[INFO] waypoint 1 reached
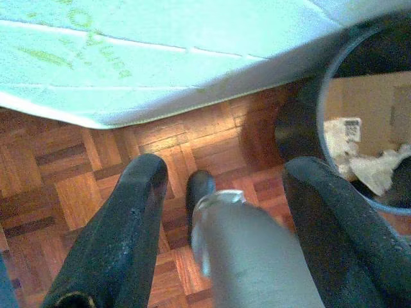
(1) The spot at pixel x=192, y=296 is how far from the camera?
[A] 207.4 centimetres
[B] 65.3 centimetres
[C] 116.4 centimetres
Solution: [B]
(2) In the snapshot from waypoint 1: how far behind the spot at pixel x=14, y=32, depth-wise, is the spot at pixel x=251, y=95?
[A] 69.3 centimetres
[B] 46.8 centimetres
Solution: [B]
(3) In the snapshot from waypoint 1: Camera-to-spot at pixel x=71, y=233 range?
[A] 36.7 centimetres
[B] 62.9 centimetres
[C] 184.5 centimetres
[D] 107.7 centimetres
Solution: [B]
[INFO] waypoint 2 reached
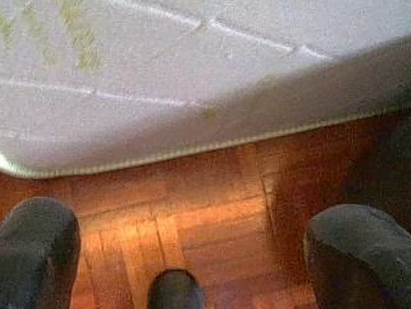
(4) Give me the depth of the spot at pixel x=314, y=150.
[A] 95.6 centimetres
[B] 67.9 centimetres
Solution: [B]
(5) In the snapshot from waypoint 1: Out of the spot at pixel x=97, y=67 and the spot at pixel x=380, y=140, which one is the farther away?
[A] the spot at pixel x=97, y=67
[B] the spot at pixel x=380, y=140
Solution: [B]
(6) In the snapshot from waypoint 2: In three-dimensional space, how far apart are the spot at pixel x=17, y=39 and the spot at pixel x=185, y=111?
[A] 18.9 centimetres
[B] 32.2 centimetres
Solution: [A]
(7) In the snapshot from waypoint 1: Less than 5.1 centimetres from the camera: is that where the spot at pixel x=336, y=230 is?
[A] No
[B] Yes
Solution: [A]
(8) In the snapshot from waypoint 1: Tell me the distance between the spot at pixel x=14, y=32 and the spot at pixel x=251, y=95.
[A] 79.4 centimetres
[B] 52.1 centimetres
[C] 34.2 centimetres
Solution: [B]
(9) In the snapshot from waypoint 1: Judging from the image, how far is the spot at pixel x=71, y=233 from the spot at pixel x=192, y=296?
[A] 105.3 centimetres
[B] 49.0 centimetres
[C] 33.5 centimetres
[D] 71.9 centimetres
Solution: [C]
